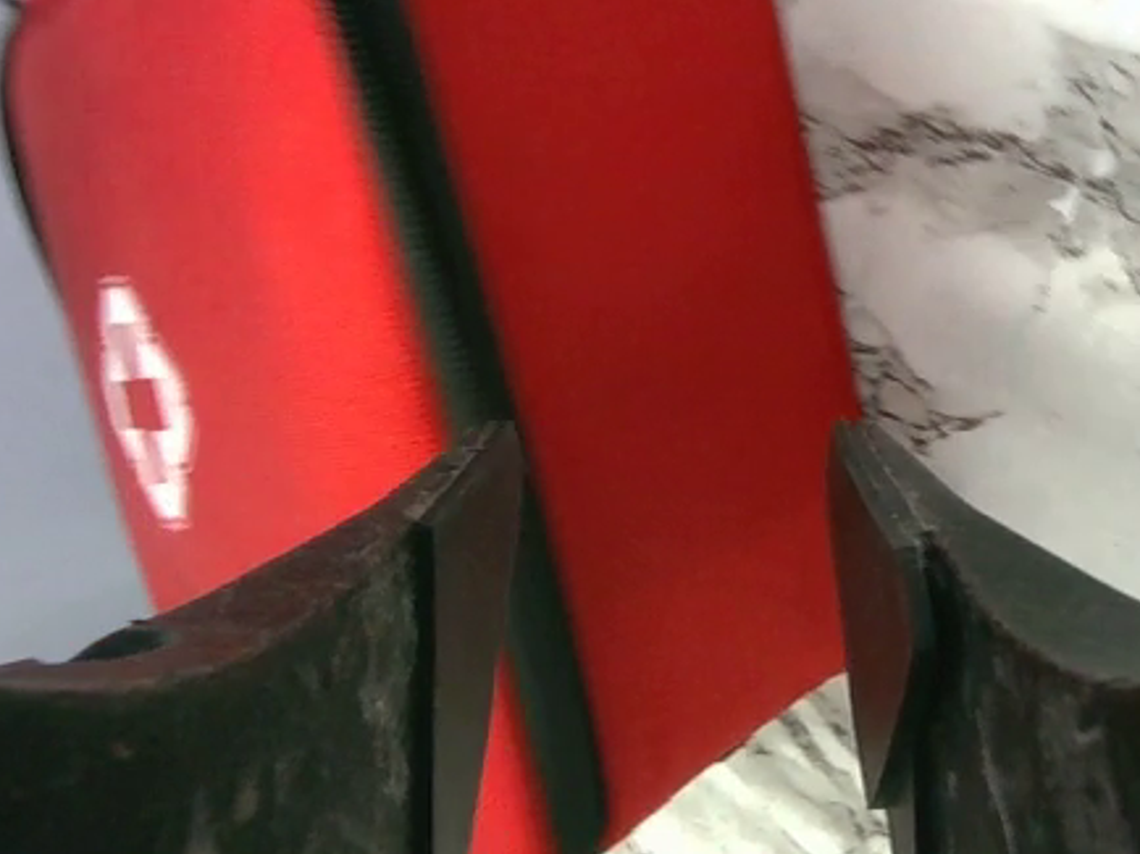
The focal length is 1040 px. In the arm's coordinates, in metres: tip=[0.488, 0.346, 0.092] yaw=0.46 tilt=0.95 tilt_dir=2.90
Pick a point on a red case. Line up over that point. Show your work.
Red case: at (403, 109)
Spot straight below the gripper: (962, 317)
Gap right in the image: about -0.040 m
Gap up in the image: about 0.045 m
Image right, in the arm's axes = (cos(yaw), sin(yaw)) = (cos(0.46), sin(0.46)) = (0.896, 0.444)
Image up, in the arm's axes = (-sin(yaw), cos(yaw)) = (-0.444, 0.896)
Move = gap right * image right + gap up * image up = -0.040 * (0.896, 0.444) + 0.045 * (-0.444, 0.896) = (-0.056, 0.023) m
Target = tip + move = (0.488, 0.346) + (-0.056, 0.023) = (0.432, 0.369) m
Length of the move = sqrt((-0.056)^2 + 0.023^2) = 0.061 m
Lined up to begin with (within 0.02 m)? 0.061 >= 0.02, so no
